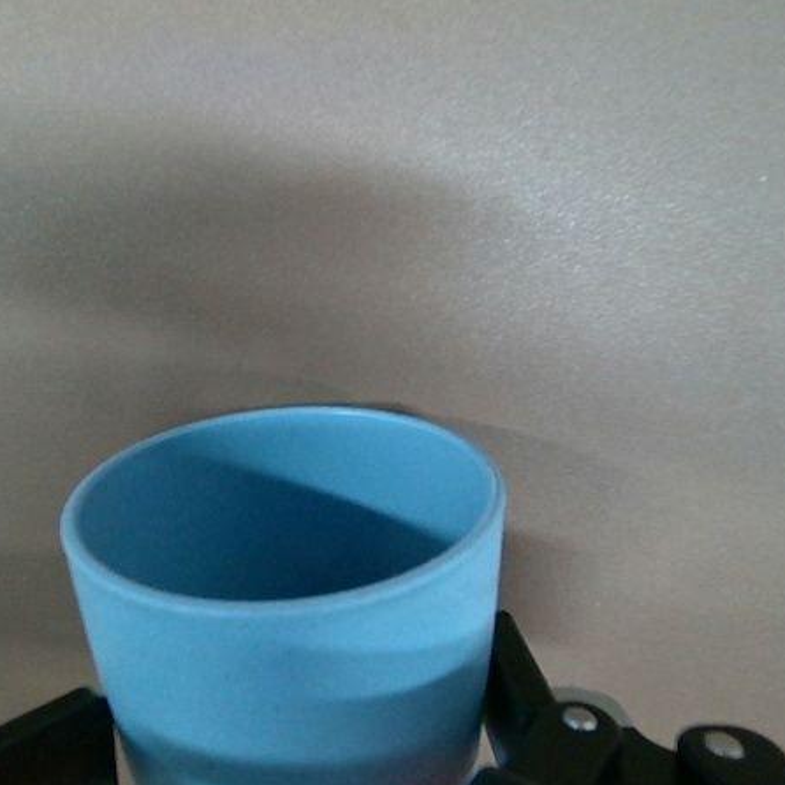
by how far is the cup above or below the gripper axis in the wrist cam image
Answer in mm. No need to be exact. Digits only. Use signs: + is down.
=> -17
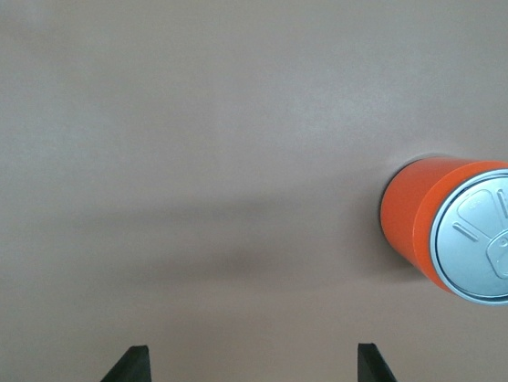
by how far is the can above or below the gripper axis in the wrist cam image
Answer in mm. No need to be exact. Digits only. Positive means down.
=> -27
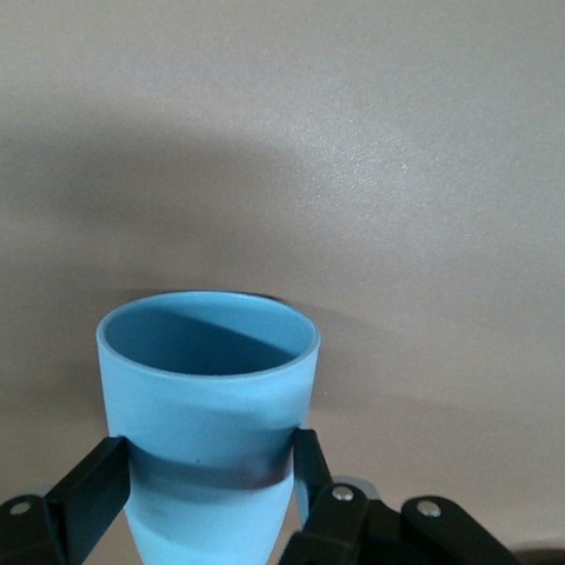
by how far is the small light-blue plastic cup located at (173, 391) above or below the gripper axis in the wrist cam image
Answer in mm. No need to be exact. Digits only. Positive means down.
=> -33
